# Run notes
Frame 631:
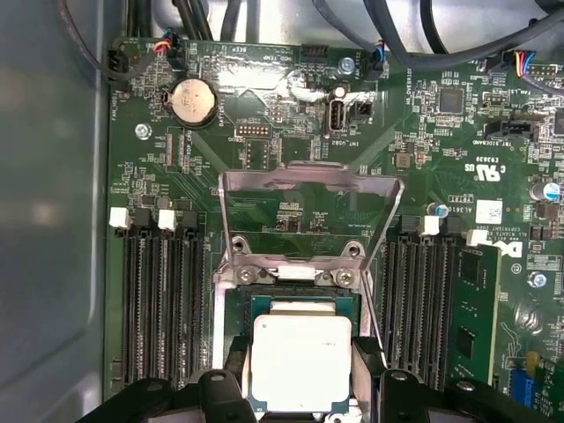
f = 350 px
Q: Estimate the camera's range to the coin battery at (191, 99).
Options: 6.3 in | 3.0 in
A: 6.3 in
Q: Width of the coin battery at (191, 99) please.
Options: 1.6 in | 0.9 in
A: 0.9 in
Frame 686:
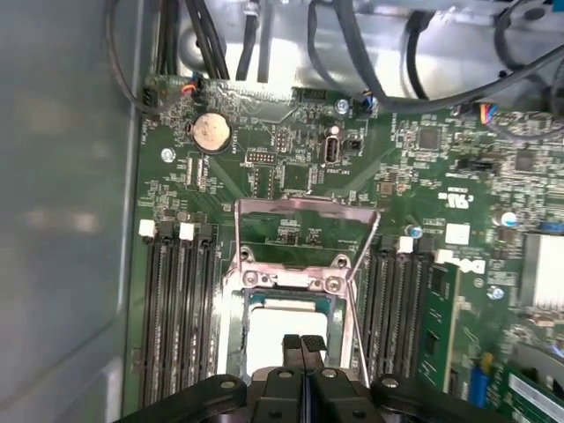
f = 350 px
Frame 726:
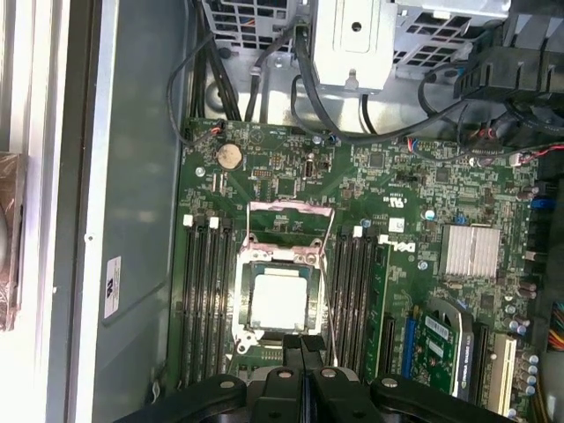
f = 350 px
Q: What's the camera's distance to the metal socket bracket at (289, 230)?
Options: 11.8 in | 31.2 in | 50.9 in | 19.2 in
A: 11.8 in
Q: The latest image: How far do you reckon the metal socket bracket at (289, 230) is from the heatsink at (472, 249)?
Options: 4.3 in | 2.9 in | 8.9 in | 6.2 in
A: 6.2 in
